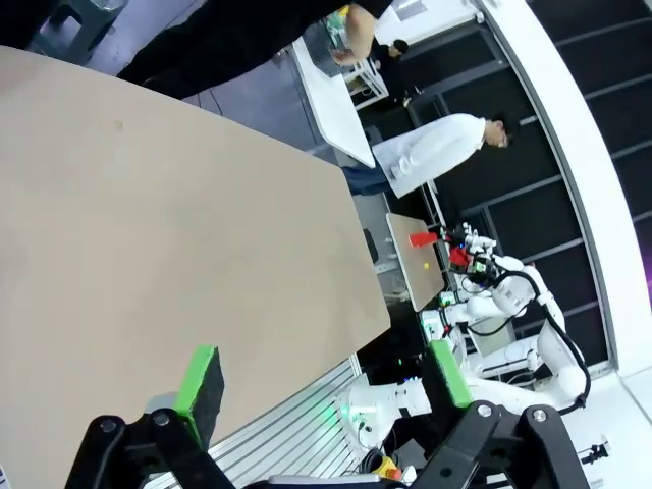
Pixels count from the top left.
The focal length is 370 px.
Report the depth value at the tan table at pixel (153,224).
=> 50.7 cm.
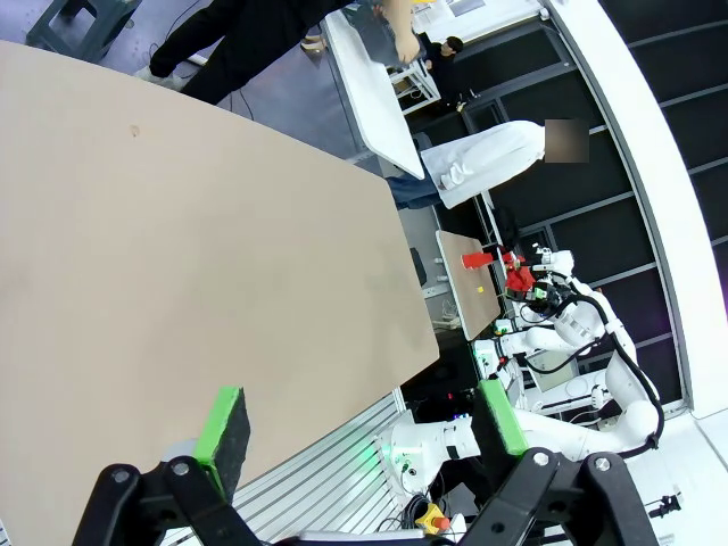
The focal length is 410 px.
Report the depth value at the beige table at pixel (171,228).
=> 50.8 cm.
